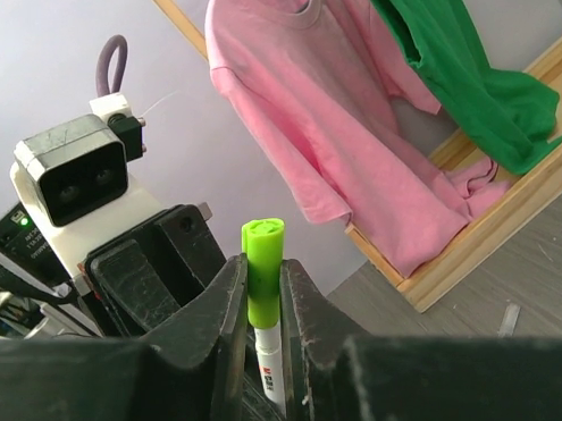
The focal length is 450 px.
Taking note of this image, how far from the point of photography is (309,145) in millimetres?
514

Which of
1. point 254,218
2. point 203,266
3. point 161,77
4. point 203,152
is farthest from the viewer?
point 254,218

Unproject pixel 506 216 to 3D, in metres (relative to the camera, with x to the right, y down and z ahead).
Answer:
(0.302, 0.008, 0.599)

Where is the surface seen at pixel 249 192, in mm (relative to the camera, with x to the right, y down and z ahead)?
(-55, -31, 776)

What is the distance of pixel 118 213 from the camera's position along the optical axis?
0.735 ft

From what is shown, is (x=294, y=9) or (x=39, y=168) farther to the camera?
(x=294, y=9)

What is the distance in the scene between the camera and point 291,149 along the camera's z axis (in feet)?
1.545

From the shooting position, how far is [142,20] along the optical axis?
656 millimetres

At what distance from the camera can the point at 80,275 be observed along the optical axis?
8.21 inches

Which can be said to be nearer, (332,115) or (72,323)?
(332,115)

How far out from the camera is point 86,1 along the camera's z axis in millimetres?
631

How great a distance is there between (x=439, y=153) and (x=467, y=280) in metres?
0.270

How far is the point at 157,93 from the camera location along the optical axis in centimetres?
69.4

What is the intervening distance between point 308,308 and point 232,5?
46.7 cm

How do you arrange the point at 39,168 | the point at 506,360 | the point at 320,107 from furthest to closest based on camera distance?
the point at 320,107
the point at 39,168
the point at 506,360

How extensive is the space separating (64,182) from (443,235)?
1.669ft

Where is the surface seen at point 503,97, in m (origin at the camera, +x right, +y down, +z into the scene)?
(0.365, -0.186, 0.735)

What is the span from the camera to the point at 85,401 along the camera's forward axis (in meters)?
0.031

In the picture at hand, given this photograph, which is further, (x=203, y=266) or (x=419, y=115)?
(x=419, y=115)

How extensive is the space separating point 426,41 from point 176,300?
437mm

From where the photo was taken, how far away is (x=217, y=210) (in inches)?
30.57

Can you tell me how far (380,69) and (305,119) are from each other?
0.917 feet

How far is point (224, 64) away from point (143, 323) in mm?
319
